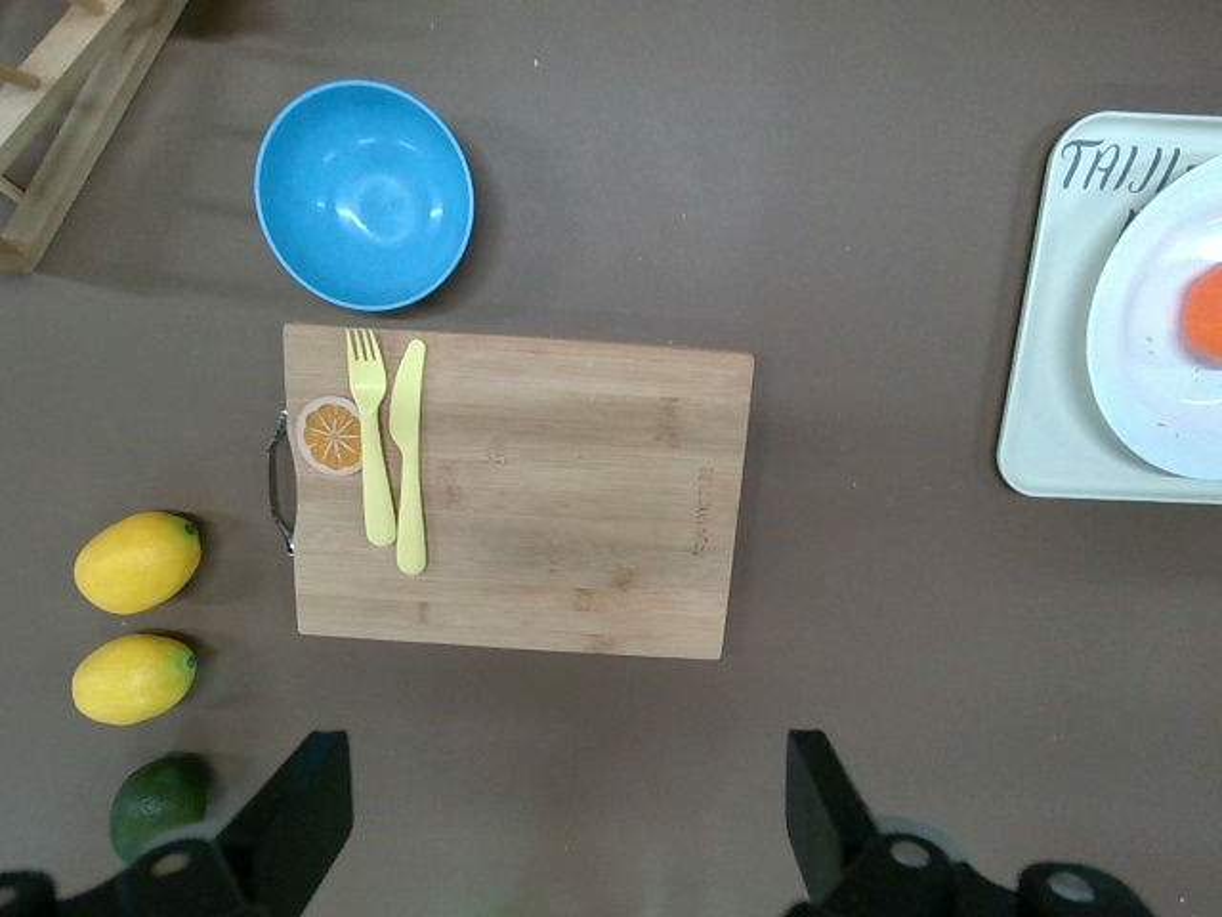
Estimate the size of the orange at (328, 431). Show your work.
True span: about 5.7 cm
Opposite edges: (328, 396), (328, 474)
Span in the image = 474 - 396 = 78 px
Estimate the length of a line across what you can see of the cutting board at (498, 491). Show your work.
True span: about 32.2 cm
Opposite edges: (295, 477), (737, 508)
Span in the image = sqrt((737 - 295)^2 + (508 - 477)^2) = 443 px
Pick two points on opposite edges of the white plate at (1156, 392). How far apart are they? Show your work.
True span: about 18.9 cm
Opposite edges: (1154, 199), (1154, 465)
Span in the image = 465 - 199 = 266 px
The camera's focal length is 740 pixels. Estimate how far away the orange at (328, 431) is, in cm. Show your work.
Distance = focal length * true span / span in the image = 740 * 5.7 / 78 = 54.1 cm
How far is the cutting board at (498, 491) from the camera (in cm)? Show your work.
Distance = focal length * true span / span in the image = 740 * 32.2 / 443 = 53.8 cm
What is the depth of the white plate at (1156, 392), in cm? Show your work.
Distance = focal length * true span / span in the image = 740 * 18.9 / 266 = 52.6 cm
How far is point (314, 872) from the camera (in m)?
0.13
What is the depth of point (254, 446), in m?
0.54
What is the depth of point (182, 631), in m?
0.58
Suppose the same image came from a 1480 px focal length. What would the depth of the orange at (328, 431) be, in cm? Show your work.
Distance = focal length * true span / span in the image = 1480 * 5.7 / 78 = 108.2 cm
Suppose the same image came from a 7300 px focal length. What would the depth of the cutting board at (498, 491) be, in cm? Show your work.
Distance = focal length * true span / span in the image = 7300 * 32.2 / 443 = 530.6 cm
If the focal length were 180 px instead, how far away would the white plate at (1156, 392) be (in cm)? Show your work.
Distance = focal length * true span / span in the image = 180 * 18.9 / 266 = 12.8 cm
